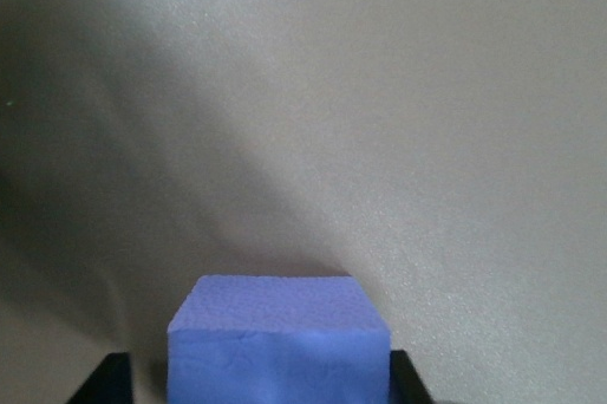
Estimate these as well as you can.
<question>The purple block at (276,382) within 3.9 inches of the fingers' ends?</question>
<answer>yes</answer>
